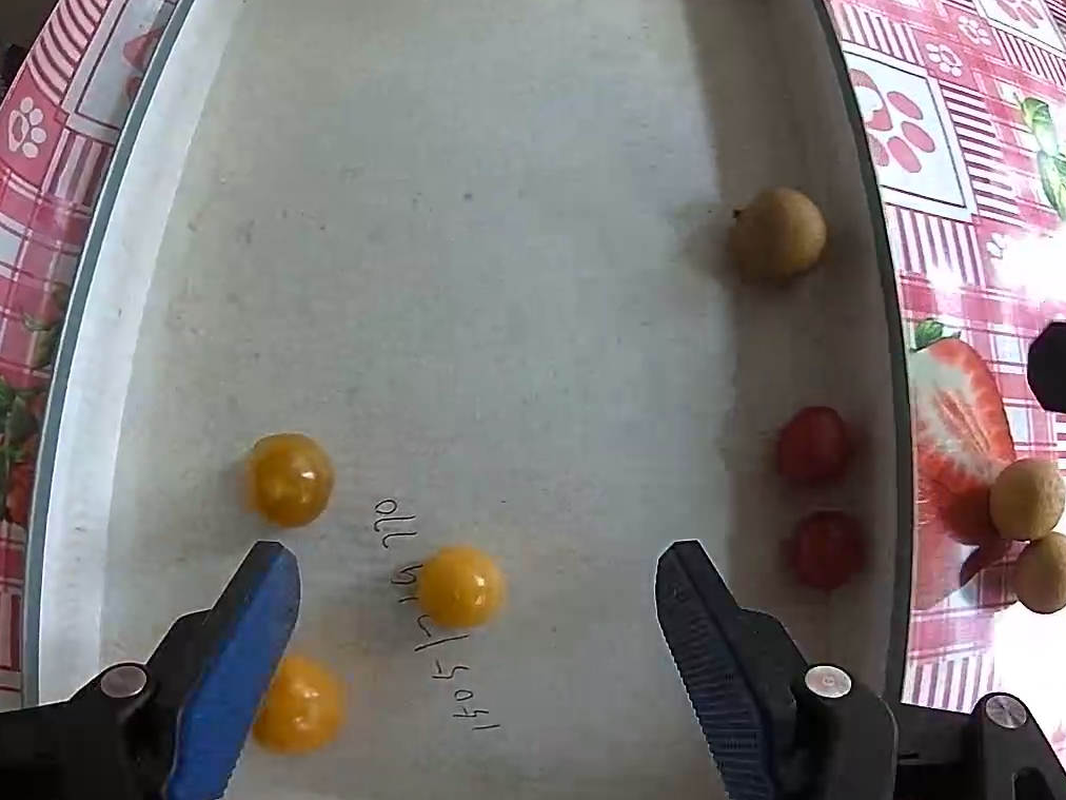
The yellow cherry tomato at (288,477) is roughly 0.8 in across.
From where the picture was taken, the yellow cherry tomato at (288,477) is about 5.6 in away.
